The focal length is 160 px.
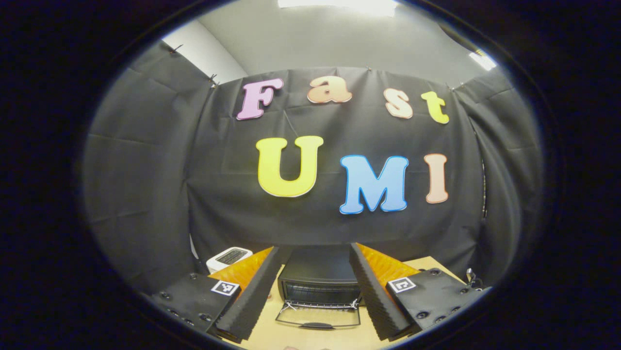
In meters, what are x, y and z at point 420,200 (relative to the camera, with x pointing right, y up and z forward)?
(0.593, -0.127, 0.677)

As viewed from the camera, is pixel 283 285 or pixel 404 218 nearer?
pixel 283 285

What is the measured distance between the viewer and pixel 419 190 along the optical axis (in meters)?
0.680

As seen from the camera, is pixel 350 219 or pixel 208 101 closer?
pixel 350 219

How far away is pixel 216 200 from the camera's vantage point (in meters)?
0.789

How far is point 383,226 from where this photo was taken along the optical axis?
69.1 cm

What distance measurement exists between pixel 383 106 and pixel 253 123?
74.9cm

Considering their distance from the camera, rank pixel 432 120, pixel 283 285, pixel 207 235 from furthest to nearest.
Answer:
pixel 207 235
pixel 432 120
pixel 283 285

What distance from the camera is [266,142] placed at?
2.546 ft

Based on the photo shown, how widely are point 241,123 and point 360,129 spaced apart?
2.237ft

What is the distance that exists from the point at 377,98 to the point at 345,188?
0.613m

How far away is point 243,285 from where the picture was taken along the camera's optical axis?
72 mm

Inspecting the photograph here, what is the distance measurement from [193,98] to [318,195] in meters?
1.167

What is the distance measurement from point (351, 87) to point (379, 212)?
2.647 feet

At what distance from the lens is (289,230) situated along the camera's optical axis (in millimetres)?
738

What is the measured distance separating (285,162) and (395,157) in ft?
1.850

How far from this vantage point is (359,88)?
736 millimetres

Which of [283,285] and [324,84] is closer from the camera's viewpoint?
[283,285]

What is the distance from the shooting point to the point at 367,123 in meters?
0.726

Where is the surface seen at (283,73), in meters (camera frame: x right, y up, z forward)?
(-0.180, 0.814, 0.808)

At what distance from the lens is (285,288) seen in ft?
1.261

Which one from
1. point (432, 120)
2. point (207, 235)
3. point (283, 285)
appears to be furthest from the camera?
point (207, 235)

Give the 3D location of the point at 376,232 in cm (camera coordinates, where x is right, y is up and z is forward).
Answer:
(33.3, -30.2, 69.2)
